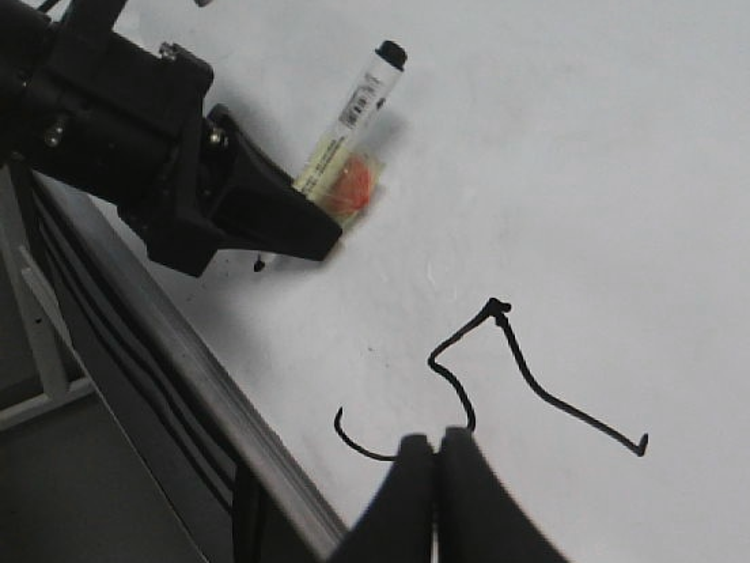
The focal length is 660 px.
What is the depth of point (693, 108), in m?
0.281
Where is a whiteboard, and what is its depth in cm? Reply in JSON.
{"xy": [632, 166], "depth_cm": 28.6}
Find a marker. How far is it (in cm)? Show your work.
Location: (336, 146)
Edges: (307, 197), (396, 45)
Size in the image = √((396 − 307)² + (197 − 45)²) = 176 px
Actual size ≈ 8.3 cm
Depth = focal length × actual size / size in the image = 660 × 8.3 / 176 = 31.1 cm
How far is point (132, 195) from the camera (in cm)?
28.2
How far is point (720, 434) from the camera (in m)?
0.251
